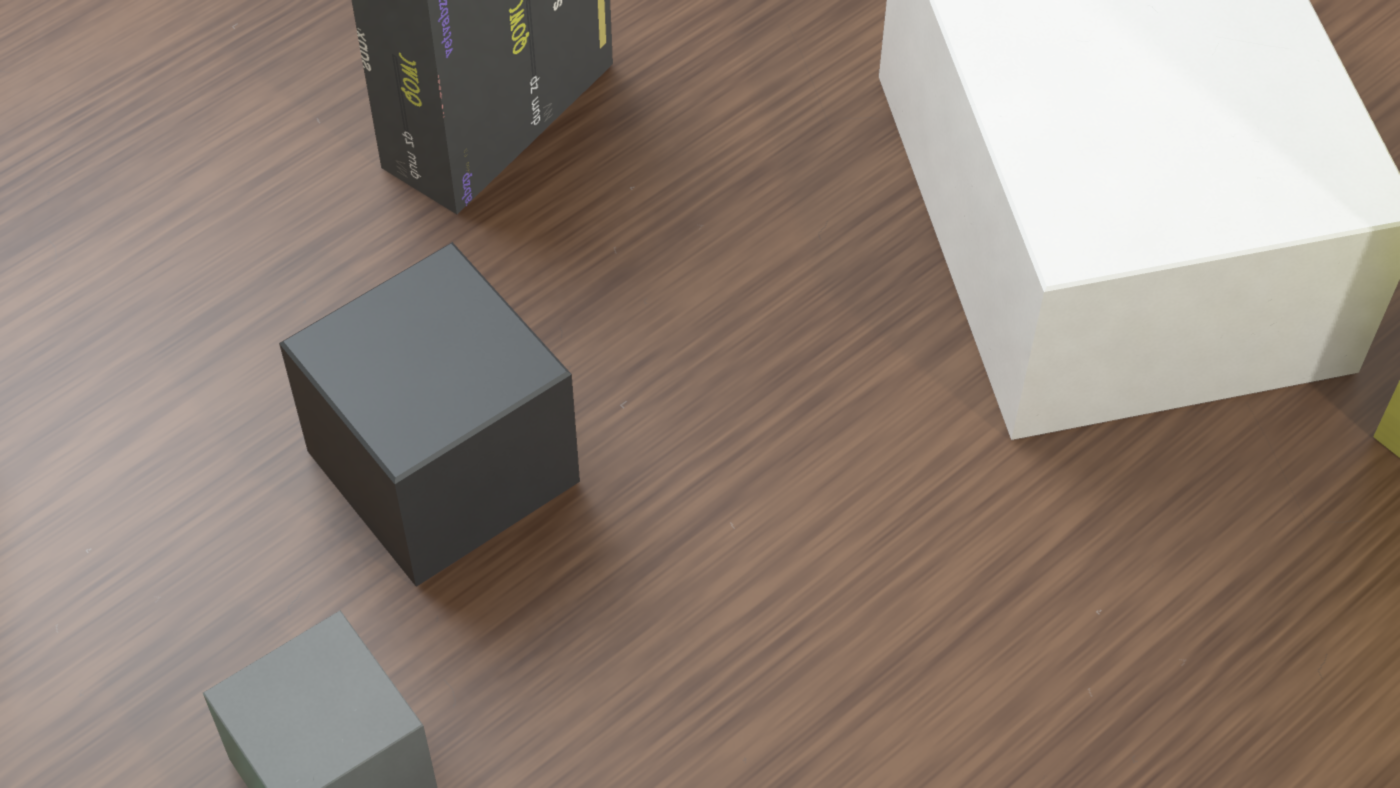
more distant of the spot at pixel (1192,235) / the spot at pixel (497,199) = The spot at pixel (497,199).
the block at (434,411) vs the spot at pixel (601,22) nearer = The block at (434,411).
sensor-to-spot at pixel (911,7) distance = 56.2 cm.
